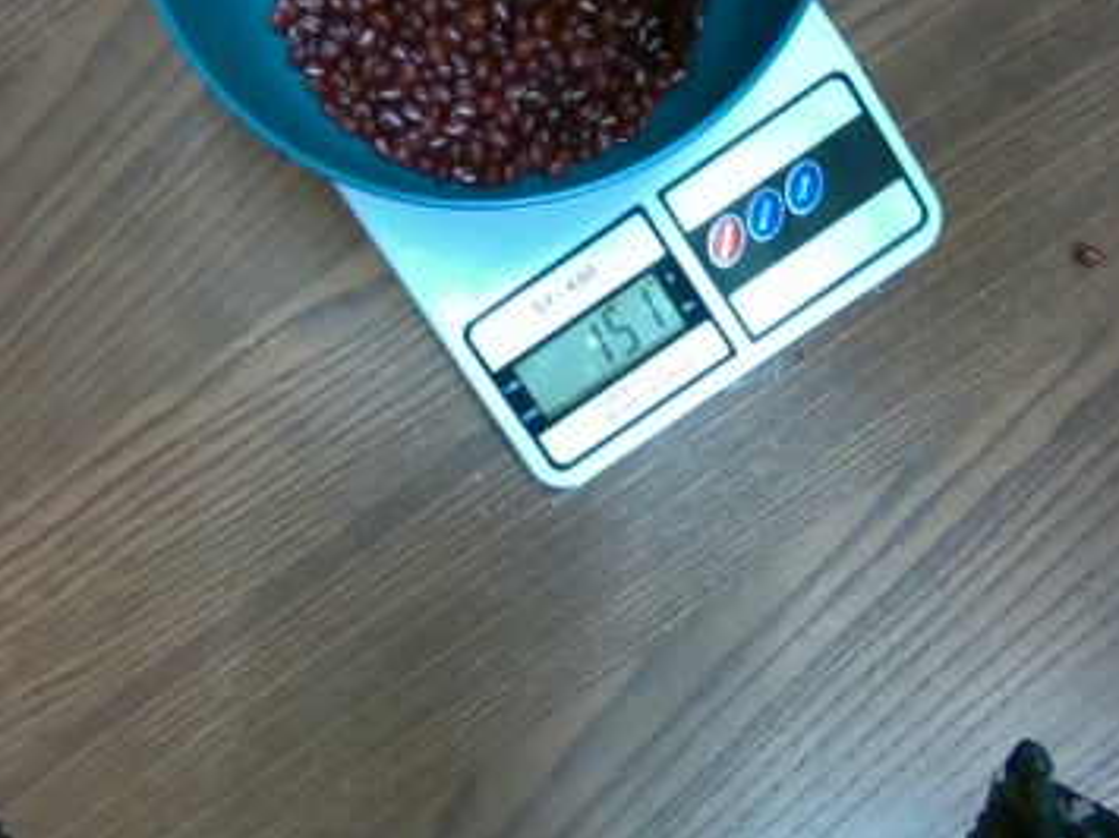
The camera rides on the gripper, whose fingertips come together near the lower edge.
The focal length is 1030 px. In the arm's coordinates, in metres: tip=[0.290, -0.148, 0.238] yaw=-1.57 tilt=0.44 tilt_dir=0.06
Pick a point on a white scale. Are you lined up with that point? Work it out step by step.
White scale: pixel (707, 288)
Going straight down, the gripper lands at: (523, 551)
Offset right in the picture ≈ 0.057 m
Offset up in the picture ≈ 0.086 m
Picture right, in the arm's axes = (cos(yaw), sin(yaw)) = (cos(-1.57), sin(-1.57)) = (0.001, -1.000)
Picture up, in the arm's axes = (-sin(yaw), cos(yaw)) = (1.000, 0.001)
Move = offset right × picture right + offset up × picture up = 0.057 × (0.001, -1.000) + 0.086 × (1.000, 0.001) = (0.086, -0.057) m
New position = tip + move = (0.290, -0.148) + (0.086, -0.057) = (0.376, -0.205) m
Length of the move = √(0.086² + (-0.057)²) = 0.103 m
Lined up (within 0.02 m)? 0.103 ≥ 0.02, so no
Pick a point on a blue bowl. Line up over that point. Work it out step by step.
Blue bowl: pixel (215, 4)
Going straight down, the gripper lands at: (523, 551)
Offset right in the picture ≈ -0.082 m
Offset up in the picture ≈ 0.150 m
Picture right, in the arm's axes = (cos(yaw), sin(yaw)) = (cos(-1.57), sin(-1.57)) = (0.001, -1.000)
Picture up, in the arm's axes = (-sin(yaw), cos(yaw)) = (1.000, 0.001)
Move = offset right × picture right + offset up × picture up = -0.082 × (0.001, -1.000) + 0.150 × (1.000, 0.001) = (0.150, 0.082) m
New position = tip + move = (0.290, -0.148) + (0.150, 0.082) = (0.440, -0.066) m
Length of the move = √(0.150² + 0.082²) = 0.171 m
Lined up to begin with (within 0.02 m)? 0.171 ≥ 0.02, so no
